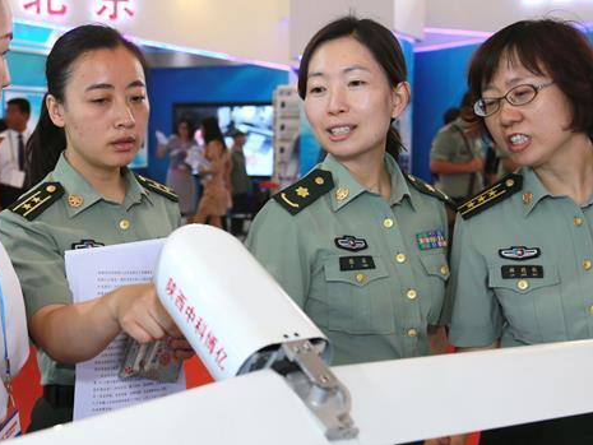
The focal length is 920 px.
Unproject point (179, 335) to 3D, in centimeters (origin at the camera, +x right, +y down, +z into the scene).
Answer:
(-16, 15, 123)

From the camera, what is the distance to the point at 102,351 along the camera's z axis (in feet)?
4.49

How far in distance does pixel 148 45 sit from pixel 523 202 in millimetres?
7894

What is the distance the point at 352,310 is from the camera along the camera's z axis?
4.85 feet

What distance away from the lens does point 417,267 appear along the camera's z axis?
155 cm

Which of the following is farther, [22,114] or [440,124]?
[440,124]

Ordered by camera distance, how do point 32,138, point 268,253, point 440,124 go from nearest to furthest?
1. point 268,253
2. point 32,138
3. point 440,124

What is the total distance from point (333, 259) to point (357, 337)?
0.13 metres

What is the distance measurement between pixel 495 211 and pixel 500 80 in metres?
0.21

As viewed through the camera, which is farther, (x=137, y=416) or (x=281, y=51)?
(x=281, y=51)

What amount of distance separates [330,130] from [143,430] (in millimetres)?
905

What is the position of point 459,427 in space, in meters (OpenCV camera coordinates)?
(0.14, 0.18, 0.80)

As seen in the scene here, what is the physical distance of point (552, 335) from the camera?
1484mm

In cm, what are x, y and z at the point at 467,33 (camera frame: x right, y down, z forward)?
(143, -158, 794)

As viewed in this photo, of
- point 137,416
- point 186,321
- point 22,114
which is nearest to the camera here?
point 137,416

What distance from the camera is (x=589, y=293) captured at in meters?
1.48

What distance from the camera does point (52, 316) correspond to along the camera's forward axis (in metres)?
1.33

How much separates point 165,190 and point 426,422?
1.13 meters

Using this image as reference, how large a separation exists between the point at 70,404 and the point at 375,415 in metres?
0.89

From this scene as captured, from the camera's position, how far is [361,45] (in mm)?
1487

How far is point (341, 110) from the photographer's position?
4.85ft

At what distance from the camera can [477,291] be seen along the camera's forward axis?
1525mm

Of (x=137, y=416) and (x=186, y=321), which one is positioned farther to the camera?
(x=186, y=321)
